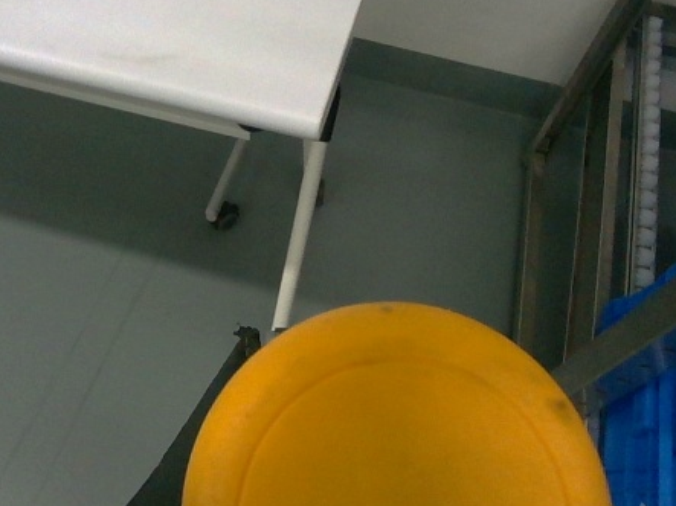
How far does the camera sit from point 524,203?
127.9 centimetres

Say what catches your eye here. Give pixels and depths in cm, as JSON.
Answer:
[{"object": "metal rack", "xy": [615, 118], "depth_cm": 104.6}, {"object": "yellow button", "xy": [397, 445], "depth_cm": 6.5}]

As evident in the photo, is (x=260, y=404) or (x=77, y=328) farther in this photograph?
(x=77, y=328)

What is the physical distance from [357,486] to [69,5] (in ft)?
1.80

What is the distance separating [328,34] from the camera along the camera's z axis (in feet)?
1.69

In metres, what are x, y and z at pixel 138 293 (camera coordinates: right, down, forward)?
(-0.378, 0.077, 1.140)

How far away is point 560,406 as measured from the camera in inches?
2.68

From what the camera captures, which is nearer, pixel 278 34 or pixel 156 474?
pixel 156 474

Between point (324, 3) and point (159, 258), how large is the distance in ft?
2.50

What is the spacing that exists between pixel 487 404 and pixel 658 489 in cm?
74.3

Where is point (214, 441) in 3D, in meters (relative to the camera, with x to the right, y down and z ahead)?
(-0.013, 0.020, 0.066)

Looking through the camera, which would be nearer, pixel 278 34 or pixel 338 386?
pixel 338 386

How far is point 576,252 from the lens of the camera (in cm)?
105.1

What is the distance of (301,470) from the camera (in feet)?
0.21

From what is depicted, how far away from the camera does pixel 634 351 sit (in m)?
0.69

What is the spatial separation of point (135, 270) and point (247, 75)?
2.530 ft

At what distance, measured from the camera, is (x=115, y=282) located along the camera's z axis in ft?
3.76

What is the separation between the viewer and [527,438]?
66mm
